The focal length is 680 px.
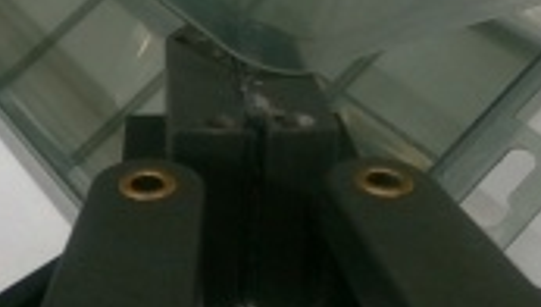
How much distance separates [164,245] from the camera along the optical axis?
67 millimetres

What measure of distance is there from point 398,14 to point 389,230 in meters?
0.038

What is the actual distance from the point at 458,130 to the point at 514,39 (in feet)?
0.110

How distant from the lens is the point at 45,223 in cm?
21.4

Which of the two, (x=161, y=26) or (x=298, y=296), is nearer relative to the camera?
(x=298, y=296)

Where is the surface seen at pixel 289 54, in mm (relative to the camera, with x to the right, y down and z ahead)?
(2, -13, 89)

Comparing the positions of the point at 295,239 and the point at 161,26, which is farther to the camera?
the point at 161,26

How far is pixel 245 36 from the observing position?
8.9 cm

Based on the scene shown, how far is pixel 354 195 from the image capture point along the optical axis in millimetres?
77

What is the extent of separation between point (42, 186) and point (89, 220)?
16.2 centimetres

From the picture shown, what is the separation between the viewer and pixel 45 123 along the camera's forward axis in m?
0.229

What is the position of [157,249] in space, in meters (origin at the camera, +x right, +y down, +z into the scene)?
(-0.011, 0.009, 0.066)

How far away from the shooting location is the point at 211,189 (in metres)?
0.085

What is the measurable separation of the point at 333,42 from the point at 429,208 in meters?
0.026

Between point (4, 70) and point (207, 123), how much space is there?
184mm

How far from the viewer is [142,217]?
0.070 m

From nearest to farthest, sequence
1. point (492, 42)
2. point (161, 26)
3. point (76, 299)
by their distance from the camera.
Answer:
point (76, 299) < point (492, 42) < point (161, 26)

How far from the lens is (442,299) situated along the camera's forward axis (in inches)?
2.47

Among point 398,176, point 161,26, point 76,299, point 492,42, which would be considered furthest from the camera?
point 161,26

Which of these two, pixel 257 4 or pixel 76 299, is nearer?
pixel 76 299

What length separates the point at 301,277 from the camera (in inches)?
3.50

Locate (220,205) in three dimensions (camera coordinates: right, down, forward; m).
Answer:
(-0.007, 0.006, 0.086)
